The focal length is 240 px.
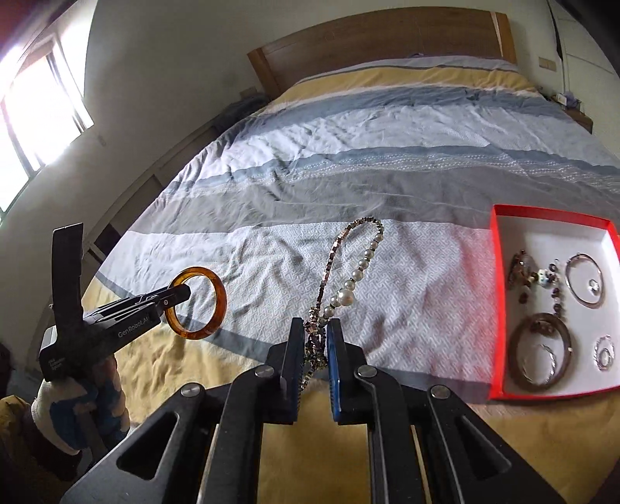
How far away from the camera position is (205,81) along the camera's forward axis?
1.366 metres

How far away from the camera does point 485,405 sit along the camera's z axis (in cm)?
13.3

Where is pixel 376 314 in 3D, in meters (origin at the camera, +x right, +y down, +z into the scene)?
(0.060, 0.050, 0.227)

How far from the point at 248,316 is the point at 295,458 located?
173 mm

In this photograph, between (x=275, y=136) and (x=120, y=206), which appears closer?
(x=275, y=136)

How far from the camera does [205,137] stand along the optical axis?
154.4cm

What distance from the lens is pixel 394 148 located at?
17.23 inches

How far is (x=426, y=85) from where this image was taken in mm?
749

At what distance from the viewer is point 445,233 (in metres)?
0.251

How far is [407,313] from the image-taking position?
0.215 meters

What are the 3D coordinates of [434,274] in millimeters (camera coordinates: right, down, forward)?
(124, 11, 228)

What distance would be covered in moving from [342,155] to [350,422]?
50.4 cm

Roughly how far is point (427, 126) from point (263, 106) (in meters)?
1.508

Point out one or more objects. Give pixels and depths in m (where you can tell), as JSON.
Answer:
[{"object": "bangle", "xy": [219, 306]}, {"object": "red tray", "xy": [500, 295], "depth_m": 0.166}, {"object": "window", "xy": [35, 116]}]

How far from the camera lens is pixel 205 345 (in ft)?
0.897

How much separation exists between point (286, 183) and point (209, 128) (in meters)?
1.643

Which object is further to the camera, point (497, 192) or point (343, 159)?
point (343, 159)

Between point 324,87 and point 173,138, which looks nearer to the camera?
point 324,87
